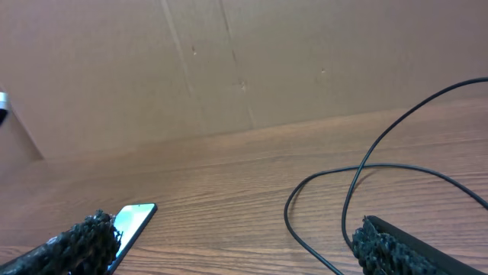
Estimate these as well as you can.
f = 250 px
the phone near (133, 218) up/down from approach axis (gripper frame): Down by 24 centimetres
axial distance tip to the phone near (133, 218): 26 centimetres
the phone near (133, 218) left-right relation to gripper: Left
